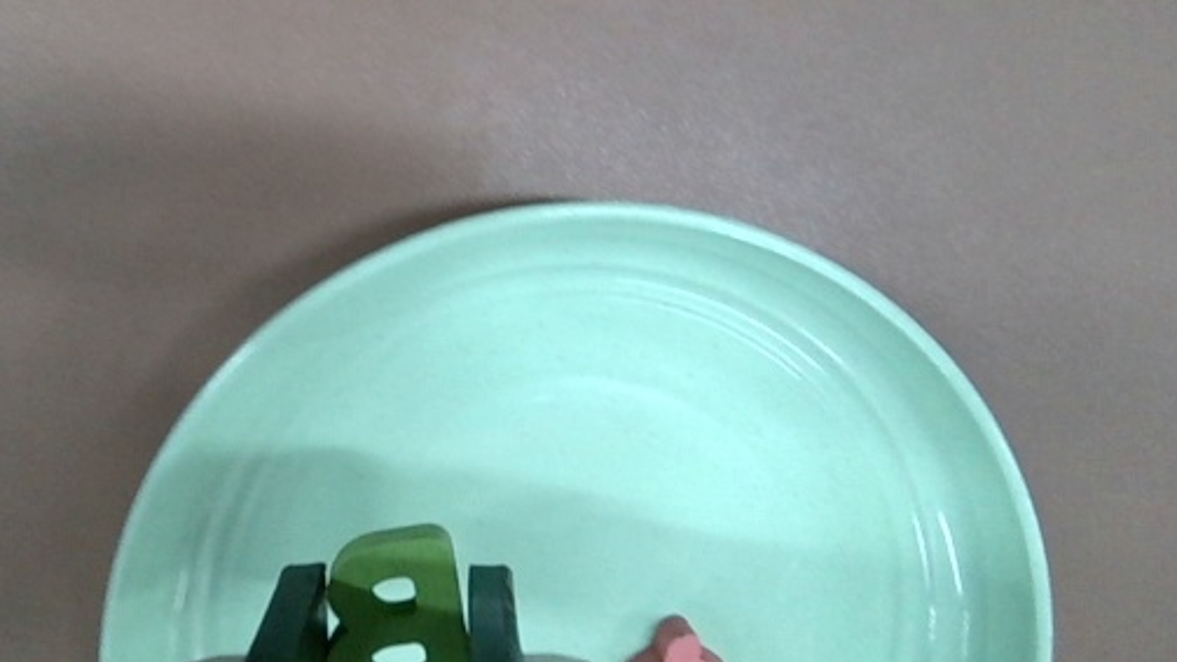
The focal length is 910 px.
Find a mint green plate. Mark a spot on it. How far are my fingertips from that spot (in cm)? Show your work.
Where the fingertips would meet: pixel (395, 614), depth ≈ 16.4 cm
Mint green plate: pixel (649, 408), depth ≈ 20.0 cm
Forward = object depth − fingertip depth = 20.0 − 16.4 = 3.6 cm
Right of the fingertips ≈ 5.4 cm
Down from the fingertips ≈ -3.2 cm
Distance = √(forward² + right² + down²) = √(3.6² + 5.4² + (-3.2)²) = 7.2 cm
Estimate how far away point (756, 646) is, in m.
0.207
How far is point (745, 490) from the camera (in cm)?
20.3
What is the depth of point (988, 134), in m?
0.201
